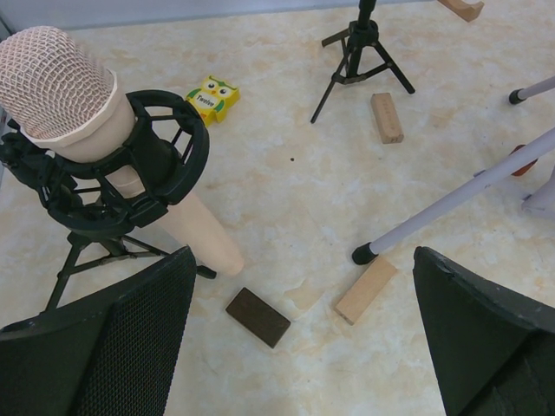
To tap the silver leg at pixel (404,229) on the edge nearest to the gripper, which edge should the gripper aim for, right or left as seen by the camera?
Left.
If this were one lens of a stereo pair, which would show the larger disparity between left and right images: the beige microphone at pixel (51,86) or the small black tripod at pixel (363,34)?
The beige microphone.
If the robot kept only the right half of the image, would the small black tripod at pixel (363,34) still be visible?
Yes.
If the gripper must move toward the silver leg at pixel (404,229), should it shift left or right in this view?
Right.
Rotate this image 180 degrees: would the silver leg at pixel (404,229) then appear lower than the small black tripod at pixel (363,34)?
No.
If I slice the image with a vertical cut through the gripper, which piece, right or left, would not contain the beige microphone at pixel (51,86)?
Right.
